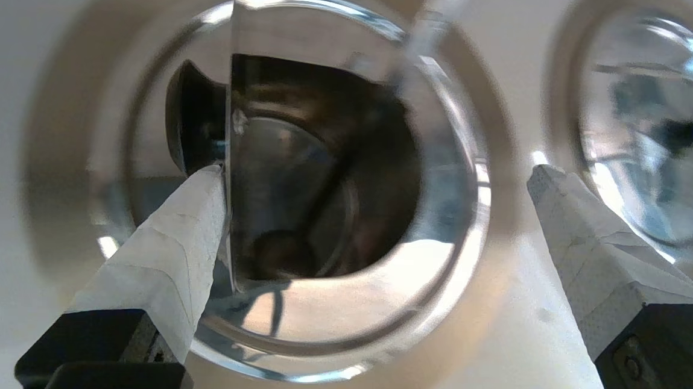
Input: please estimate depth for point [474, 183]
Output: 28.5 centimeters.
Input: Point [687, 38]: less than 90 centimeters from camera? (Y/N)
Output: Y.
Input: What's the distance to point [269, 339] from the camera position?
Output: 21.1 centimeters.
Input: Which one is closer up, point [279, 372] or point [652, 194]?
Output: Point [279, 372].
Input: Find the distance between point [427, 73] and the camera.
Output: 28.3 centimeters.
